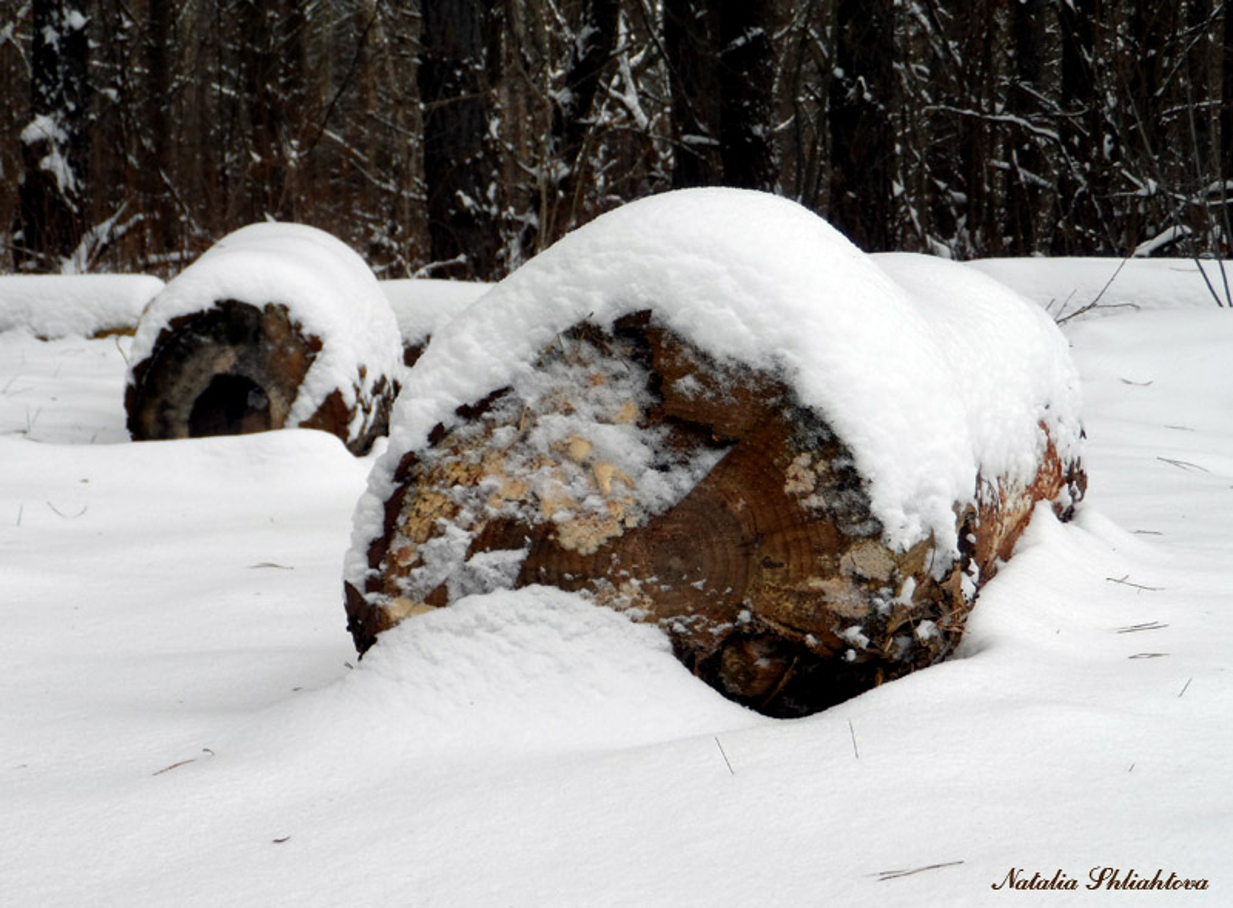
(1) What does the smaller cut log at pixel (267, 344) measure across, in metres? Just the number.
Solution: 0.4
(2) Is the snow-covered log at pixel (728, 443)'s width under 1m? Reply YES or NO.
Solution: YES
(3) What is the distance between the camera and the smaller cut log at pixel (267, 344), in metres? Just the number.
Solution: 2.7
